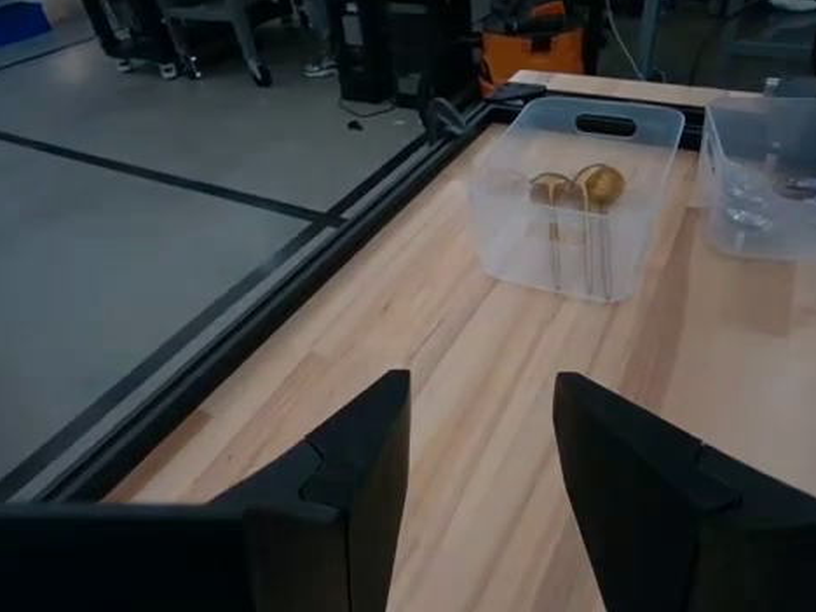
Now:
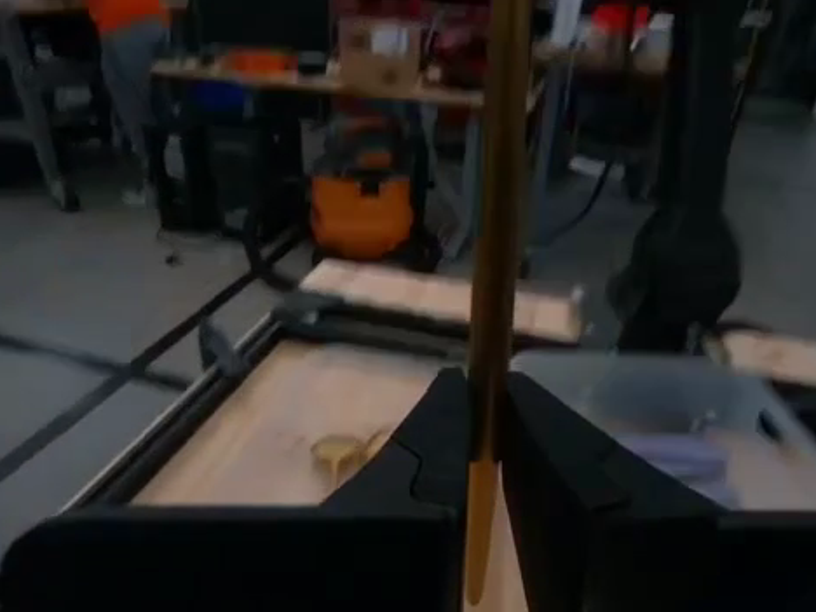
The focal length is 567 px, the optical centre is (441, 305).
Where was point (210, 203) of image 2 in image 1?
[386, 68]
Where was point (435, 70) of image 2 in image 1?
out of view
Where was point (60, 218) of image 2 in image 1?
[258, 93]
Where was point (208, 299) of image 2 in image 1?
[387, 159]
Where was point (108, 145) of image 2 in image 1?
[289, 23]
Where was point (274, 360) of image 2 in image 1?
[488, 137]
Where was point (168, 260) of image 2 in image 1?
[350, 126]
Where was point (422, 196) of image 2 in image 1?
[594, 54]
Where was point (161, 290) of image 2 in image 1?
[346, 152]
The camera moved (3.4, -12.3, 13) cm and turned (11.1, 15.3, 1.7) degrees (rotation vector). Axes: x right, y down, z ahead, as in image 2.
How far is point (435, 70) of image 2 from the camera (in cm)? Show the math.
Match in image 1: out of view, so can't triangulate
Estimated depth ≈ 263.1 cm
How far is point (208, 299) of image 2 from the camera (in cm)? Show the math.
Match in image 1: (387, 159)
Lens distortion: small
Corrected for the turn = (387, 159) rotated by (-11.1, -15.3, -1.7) degrees = (227, 271)
Disparity in y = 271 − 299 = -28 px
Pixels from centre = 271 − 305 = -34 px
Depth = (focal length × move down − pixels from centre × move ahead) ÷ disparity = (567 × (-12.3) − (-34) × 13) ÷ (-28) = (-6974.1 − (-442)) ÷ (-28) = -6532.1 ÷ (-28) = 233.3 cm
